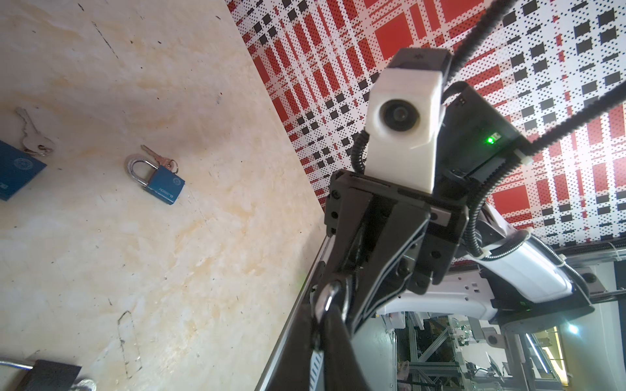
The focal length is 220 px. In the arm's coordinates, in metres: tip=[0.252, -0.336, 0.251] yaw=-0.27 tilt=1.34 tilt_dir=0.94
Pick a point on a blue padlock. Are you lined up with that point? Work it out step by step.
Blue padlock: pixel (162, 184)
Spot straight below the gripper: (88, 357)
Offset right in the picture ≈ -0.020 m (as if seen from straight overhead; perspective puts the point's pixel right of the landing spot)
Offset up in the picture ≈ 0.165 m
Picture right, in the arm's axes = (cos(yaw), sin(yaw)) = (cos(-0.27), sin(-0.27)) = (0.964, -0.267)
Picture up, in the arm's axes = (-sin(yaw), cos(yaw)) = (0.267, 0.964)
Move = offset right × picture right + offset up × picture up = -0.020 × (0.964, -0.267) + 0.165 × (0.267, 0.964) = (0.025, 0.164) m
New position = tip + move = (0.252, -0.336) + (0.025, 0.164) = (0.277, -0.172) m
Distance to move = √(0.025² + 0.164²) = 0.166 m
Lined up (within 0.02 m)? 0.166 ≥ 0.02, so no
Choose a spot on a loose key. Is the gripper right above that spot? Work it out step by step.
Loose key: pixel (157, 158)
Spot straight below the gripper: (88, 357)
Offset right in the picture ≈ -0.036 m (as if seen from straight overhead; perspective puts the point's pixel right of the landing spot)
Offset up in the picture ≈ 0.201 m
Picture right, in the arm's axes = (cos(yaw), sin(yaw)) = (cos(-0.27), sin(-0.27)) = (0.964, -0.267)
Picture up, in the arm's axes = (-sin(yaw), cos(yaw)) = (0.267, 0.964)
Move = offset right × picture right + offset up × picture up = -0.036 × (0.964, -0.267) + 0.201 × (0.267, 0.964) = (0.019, 0.203) m
New position = tip + move = (0.252, -0.336) + (0.019, 0.203) = (0.271, -0.133) m
Distance to move = √(0.019² + 0.203²) = 0.204 m
Lined up (within 0.02 m)? 0.204 ≥ 0.02, so no
